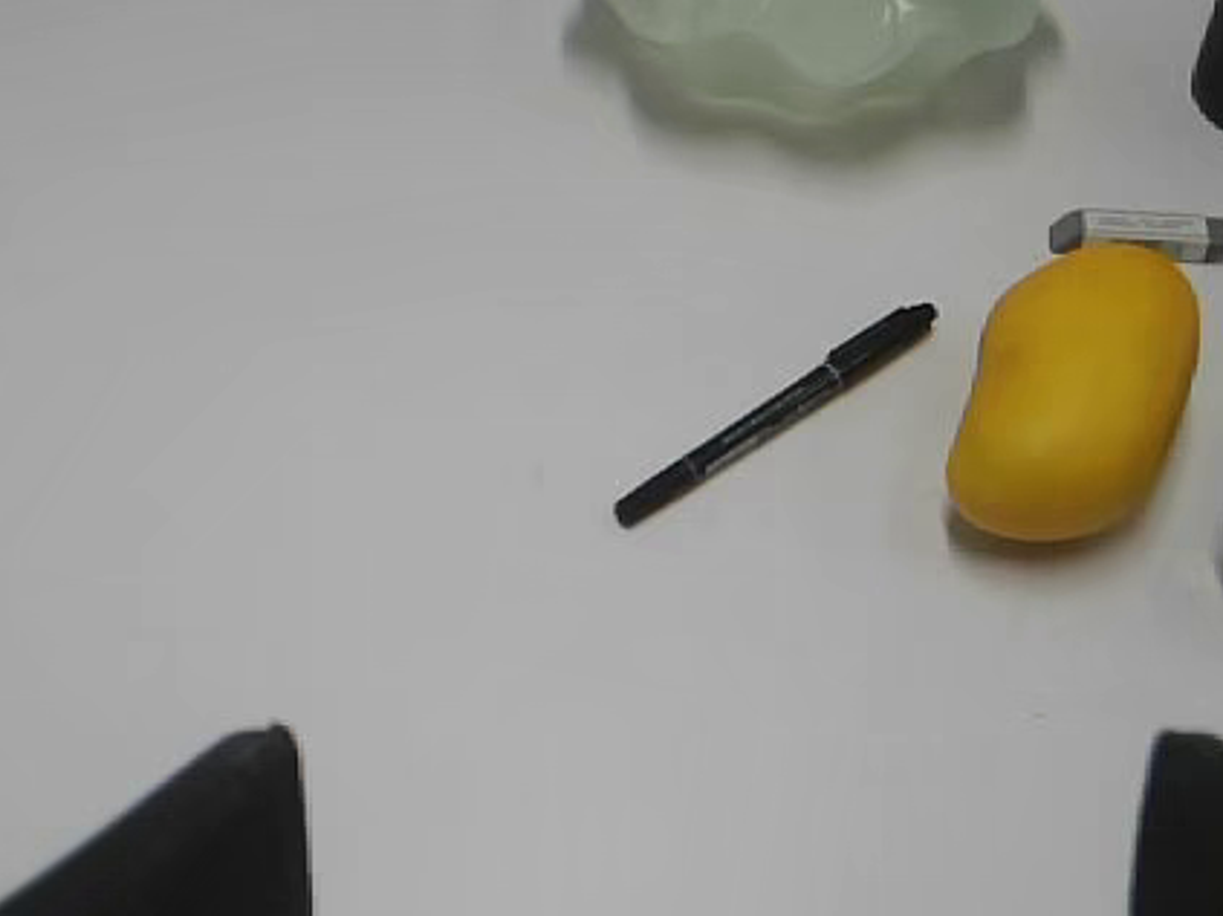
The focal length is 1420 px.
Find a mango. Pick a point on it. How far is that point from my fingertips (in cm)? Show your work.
Where the fingertips would meet: at (716, 870), depth ≈ 12.0 cm
Mango: at (1076, 391), depth ≈ 41.4 cm
Forward = object depth - fingertip depth = 41.4 - 12.0 = 29.4 cm
Right of the fingertips ≈ 11.1 cm
Down from the fingertips ≈ -5.3 cm
Total distance = sqrt(forward^2 + right^2 + down^2) = sqrt(29.4^2 + 11.1^2 + (-5.3)^2) = 31.9 cm
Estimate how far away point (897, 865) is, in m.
0.37
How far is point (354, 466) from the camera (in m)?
0.46
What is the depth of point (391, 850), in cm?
37.3
